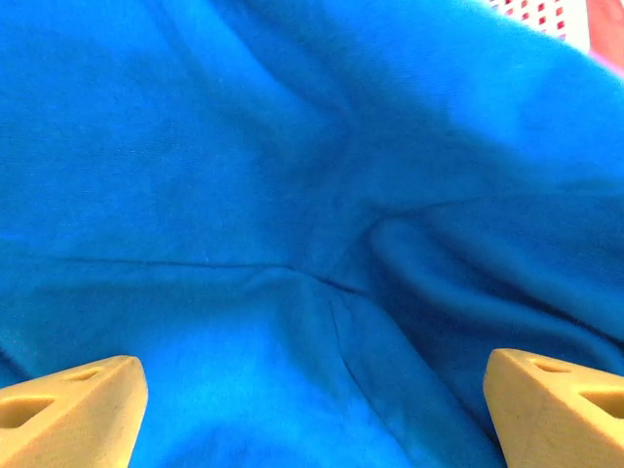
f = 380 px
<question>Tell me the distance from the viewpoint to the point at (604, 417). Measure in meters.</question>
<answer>roughly 0.061 m</answer>
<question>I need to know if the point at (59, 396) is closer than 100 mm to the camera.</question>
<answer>yes</answer>
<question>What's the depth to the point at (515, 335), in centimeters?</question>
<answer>roughly 10.2 cm</answer>
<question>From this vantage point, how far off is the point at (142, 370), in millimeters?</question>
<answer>roughly 96 mm</answer>
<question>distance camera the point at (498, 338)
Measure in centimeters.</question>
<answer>roughly 10.5 cm</answer>
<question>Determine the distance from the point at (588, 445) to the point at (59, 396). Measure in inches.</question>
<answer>roughly 3.7 in</answer>
